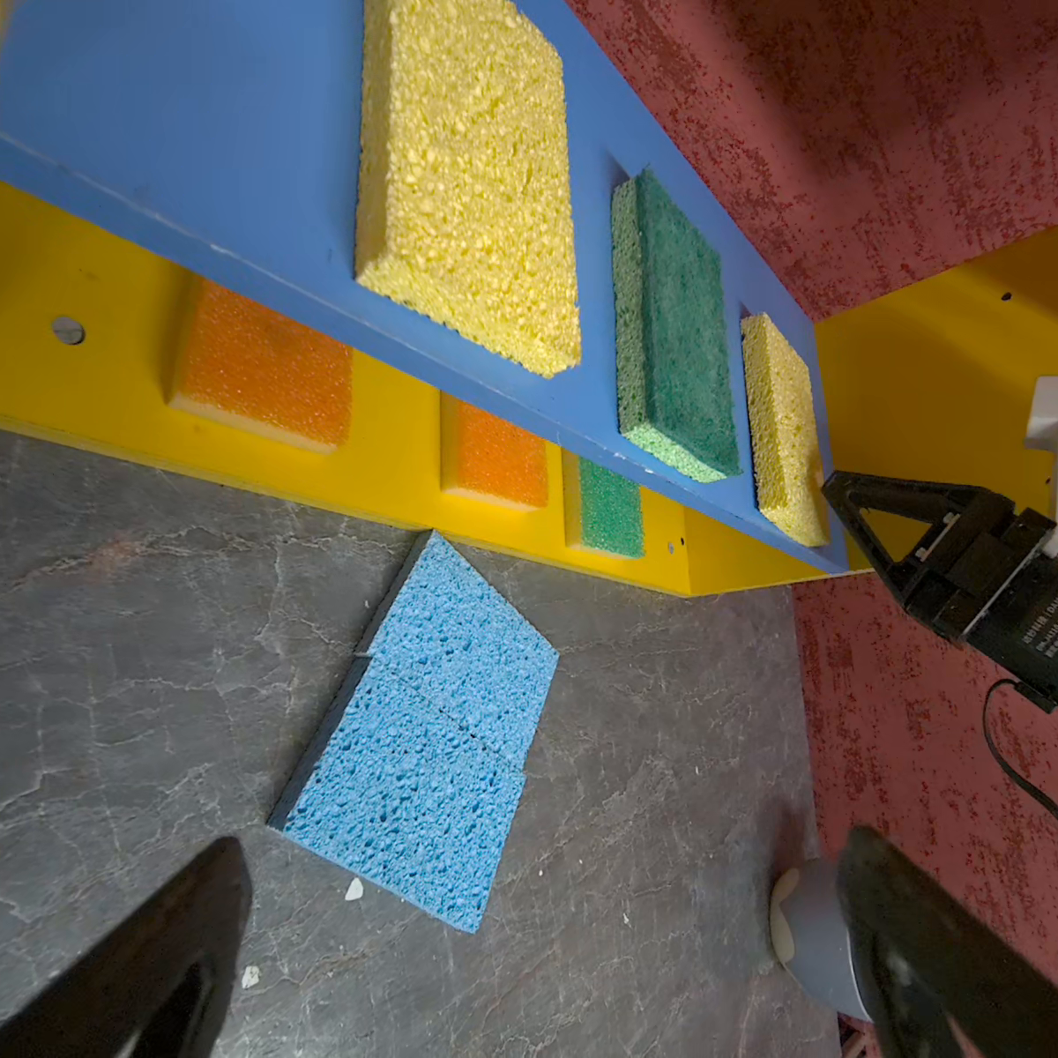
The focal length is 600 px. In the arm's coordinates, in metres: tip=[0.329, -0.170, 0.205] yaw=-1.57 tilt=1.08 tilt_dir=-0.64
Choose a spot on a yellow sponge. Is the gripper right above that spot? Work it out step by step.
Yellow sponge: pixel (465, 222)
Going straight down, the gripper lands at: (134, 800)
Offset right in the image ≈ 0.008 m
Offset up in the image ≈ 0.148 m
Image right, in the arm's axes = (cos(yaw), sin(yaw)) = (cos(-1.57), sin(-1.57)) = (0.001, -1.000)
Image up, in the arm's axes = (-sin(yaw), cos(yaw)) = (1.000, 0.001)
Move = offset right · image right + offset up · image up = 0.008 · (0.001, -1.000) + 0.148 · (1.000, 0.001) = (0.148, -0.008) m
Target = tip + move = (0.329, -0.170) + (0.148, -0.008) = (0.477, -0.178) m
Length of the move = √(0.148² + (-0.008)²) = 0.148 m
Lined up (within 0.02 m)? 0.148 ≥ 0.02, so no
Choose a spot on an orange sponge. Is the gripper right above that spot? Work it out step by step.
Orange sponge: pixel (260, 376)
Going straight down, the gripper lands at: (134, 800)
Offset right in the image ≈ 0.007 m
Offset up in the image ≈ 0.153 m
Image right, in the arm's axes = (cos(yaw), sin(yaw)) = (cos(-1.57), sin(-1.57)) = (0.001, -1.000)
Image up, in the arm's axes = (-sin(yaw), cos(yaw)) = (1.000, 0.001)
Move = offset right · image right + offset up · image up = 0.007 · (0.001, -1.000) + 0.153 · (1.000, 0.001) = (0.153, -0.007) m
Target = tip + move = (0.329, -0.170) + (0.153, -0.007) = (0.482, -0.177) m
Length of the move = √(0.153² + (-0.007)²) = 0.153 m
Lined up (within 0.02 m)? 0.153 ≥ 0.02, so no
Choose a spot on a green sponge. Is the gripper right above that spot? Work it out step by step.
Green sponge: pixel (600, 497)
Going straight down, the gripper lands at: (134, 800)
Offset right in the image ≈ 0.245 m
Offset up in the image ≈ 0.170 m
Image right, in the arm's axes = (cos(yaw), sin(yaw)) = (cos(-1.57), sin(-1.57)) = (0.001, -1.000)
Image up, in the arm's axes = (-sin(yaw), cos(yaw)) = (1.000, 0.001)
Move = offset right · image right + offset up · image up = 0.245 · (0.001, -1.000) + 0.170 · (1.000, 0.001) = (0.170, -0.245) m
Target = tip + move = (0.329, -0.170) + (0.170, -0.245) = (0.499, -0.415) m
Length of the move = √(0.170² + (-0.245)²) = 0.298 m
Lined up (within 0.02 m)? 0.298 ≥ 0.02, so no
